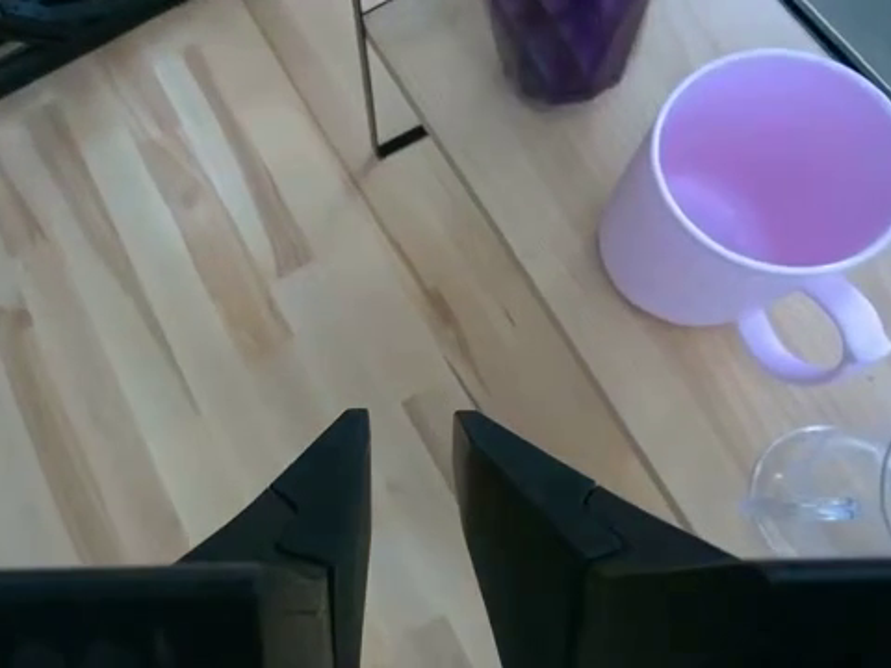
### Could you tell me the width of the pink mug near 765,193?
8.2 centimeters wide.

### How distant is the pink mug near 765,193 from the dark purple tumbler near 563,38?
About 11.0 centimeters apart.

